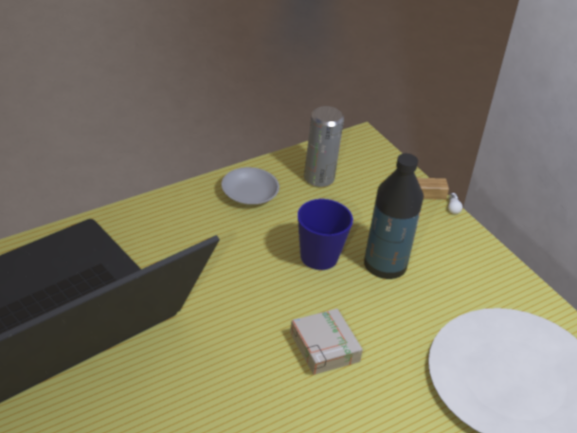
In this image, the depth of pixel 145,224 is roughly 1.56 m.
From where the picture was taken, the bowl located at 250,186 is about 1.65 m away.
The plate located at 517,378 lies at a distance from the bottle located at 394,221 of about 0.28 m.
